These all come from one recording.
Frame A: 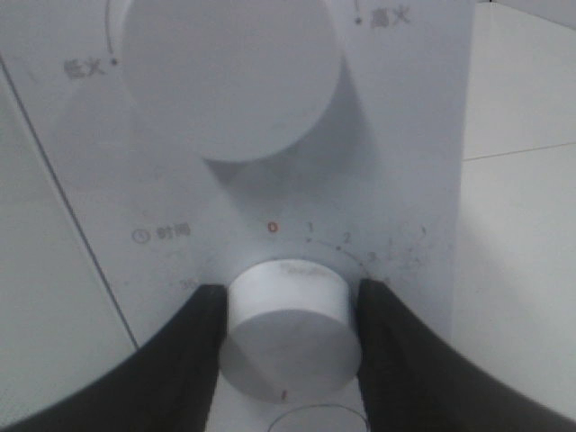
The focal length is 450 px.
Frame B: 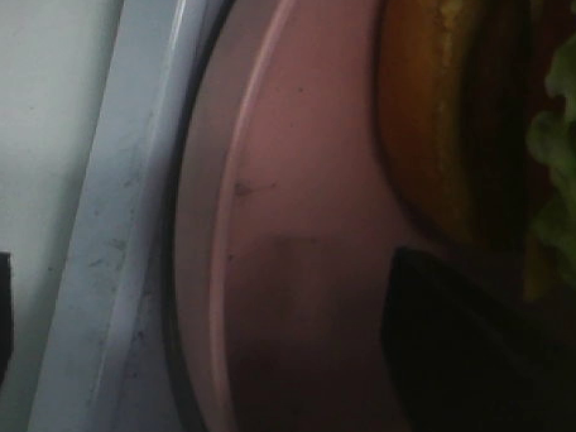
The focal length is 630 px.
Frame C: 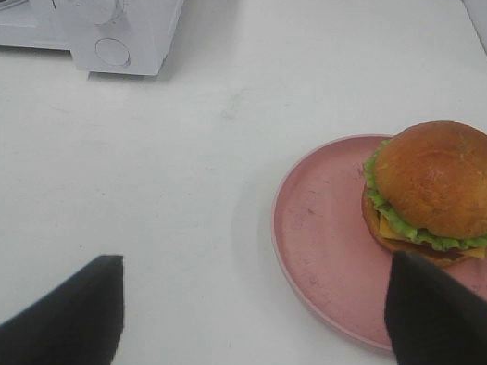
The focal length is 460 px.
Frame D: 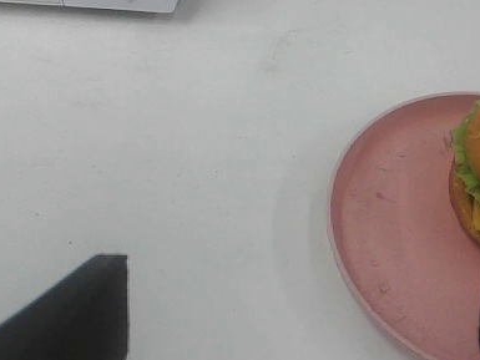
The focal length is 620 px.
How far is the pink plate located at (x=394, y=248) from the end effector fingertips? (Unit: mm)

277

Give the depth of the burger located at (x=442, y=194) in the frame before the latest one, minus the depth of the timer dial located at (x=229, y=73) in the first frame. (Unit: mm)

255

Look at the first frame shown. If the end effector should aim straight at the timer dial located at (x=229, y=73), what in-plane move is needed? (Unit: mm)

10 to the left, then 65 up

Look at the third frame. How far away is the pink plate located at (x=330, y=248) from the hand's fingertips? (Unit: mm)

281

